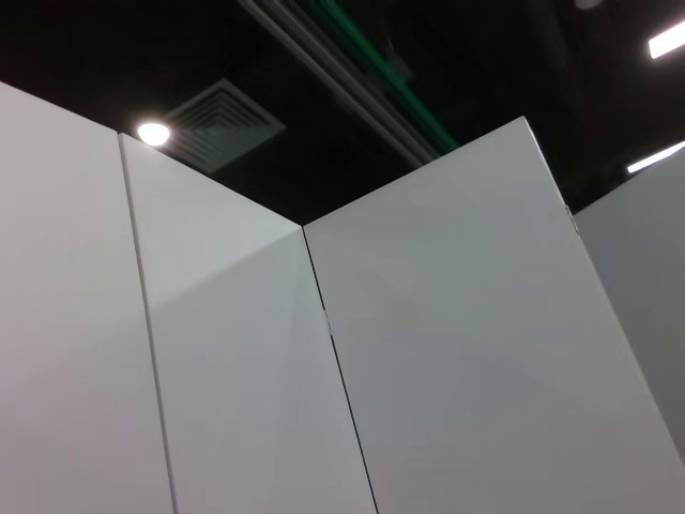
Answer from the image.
The z-distance from the camera to the point at 585,324 is 0.9 meters.
Of the point at 648,129 and the point at 605,228, the one in front from the camera's view is the point at 605,228.
The straight-line distance between the point at 619,81 and the point at 92,229 is 4.7 meters.
